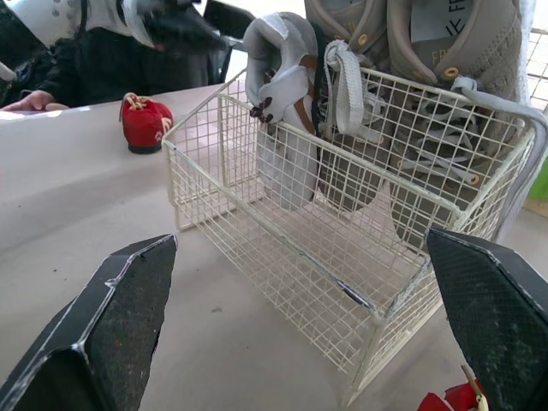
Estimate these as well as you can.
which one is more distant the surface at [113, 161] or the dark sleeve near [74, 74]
the dark sleeve near [74, 74]

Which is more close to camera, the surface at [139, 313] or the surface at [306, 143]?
the surface at [139, 313]

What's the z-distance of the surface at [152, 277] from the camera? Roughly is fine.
3 in

